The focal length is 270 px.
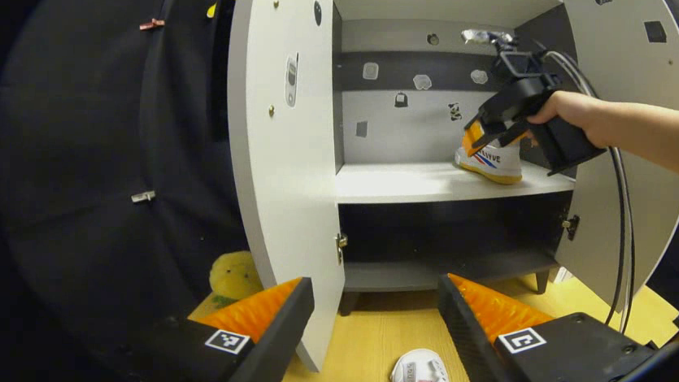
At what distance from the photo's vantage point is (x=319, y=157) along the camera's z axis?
318mm

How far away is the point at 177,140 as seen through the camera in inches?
30.62

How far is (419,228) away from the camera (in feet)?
2.144

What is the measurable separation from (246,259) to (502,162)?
60.3 centimetres

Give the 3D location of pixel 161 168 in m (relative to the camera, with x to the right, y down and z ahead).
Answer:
(-0.658, -0.065, 0.789)

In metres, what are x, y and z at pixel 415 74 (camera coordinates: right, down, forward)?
(0.189, -0.334, 0.575)

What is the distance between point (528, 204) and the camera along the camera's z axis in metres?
0.536

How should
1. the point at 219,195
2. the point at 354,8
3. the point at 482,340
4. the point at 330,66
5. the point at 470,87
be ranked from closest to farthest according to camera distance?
1. the point at 482,340
2. the point at 330,66
3. the point at 354,8
4. the point at 470,87
5. the point at 219,195

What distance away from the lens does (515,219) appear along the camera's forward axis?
0.596 metres

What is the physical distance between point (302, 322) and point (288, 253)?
0.092 meters

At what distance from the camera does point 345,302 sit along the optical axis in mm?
507

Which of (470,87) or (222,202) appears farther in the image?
(222,202)

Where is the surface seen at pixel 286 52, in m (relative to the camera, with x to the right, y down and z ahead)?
(-0.049, -0.129, 0.187)

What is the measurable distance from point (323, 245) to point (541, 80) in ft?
1.165

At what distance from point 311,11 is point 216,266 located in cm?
61.3

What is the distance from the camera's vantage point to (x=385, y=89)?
60.5cm

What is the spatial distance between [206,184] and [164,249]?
36.5 centimetres

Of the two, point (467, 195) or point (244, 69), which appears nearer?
point (244, 69)

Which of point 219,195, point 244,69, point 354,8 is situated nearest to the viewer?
point 244,69

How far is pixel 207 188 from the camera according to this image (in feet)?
2.729

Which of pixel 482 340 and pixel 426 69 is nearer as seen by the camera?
pixel 482 340

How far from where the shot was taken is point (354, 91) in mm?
619

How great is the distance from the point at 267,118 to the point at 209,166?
754mm
